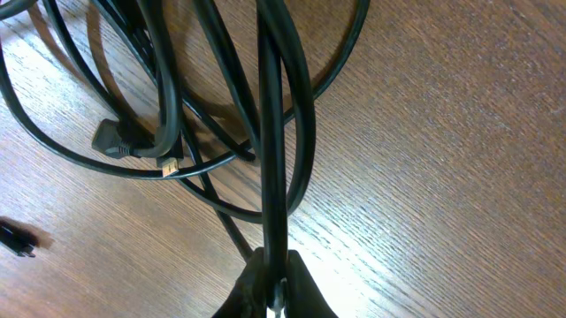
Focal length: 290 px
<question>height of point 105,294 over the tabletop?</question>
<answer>It's 0 millimeters up.</answer>
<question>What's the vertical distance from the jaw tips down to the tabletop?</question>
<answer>The drop is 83 millimeters.</answer>
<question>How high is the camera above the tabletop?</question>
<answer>The camera is at 157 millimeters.</answer>
